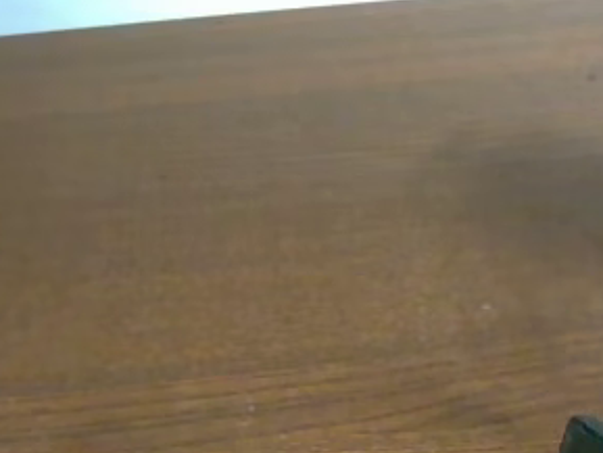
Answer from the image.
How far back from the lens is the spot at pixel x=215, y=437?
[A] 13 centimeters [B] 6 centimeters [C] 27 centimeters [D] 54 centimeters
C

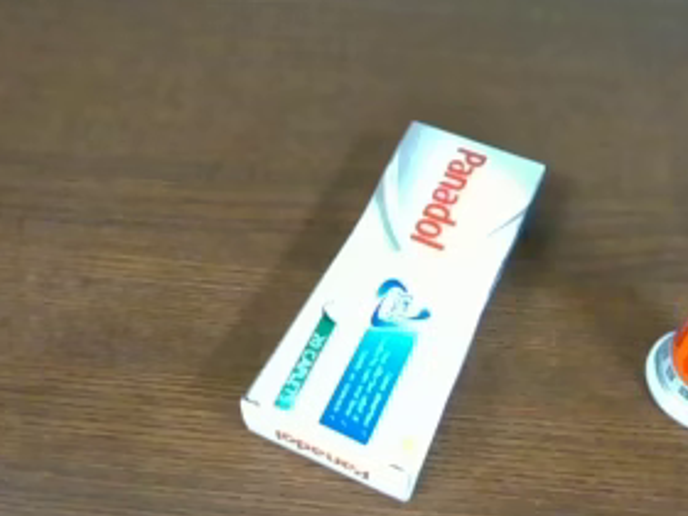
How far back from the lens is the spot at pixel x=512, y=30?
[A] 36 centimeters [B] 69 centimeters [C] 10 centimeters [D] 19 centimeters
A

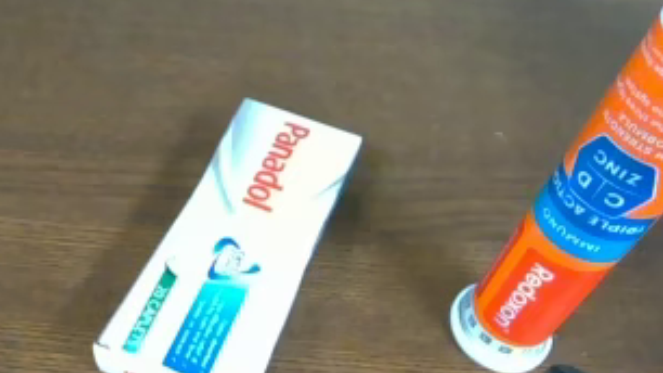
How far back from the lens is the spot at pixel x=503, y=124?
[A] 67 centimeters [B] 34 centimeters [C] 258 centimeters [D] 131 centimeters
B

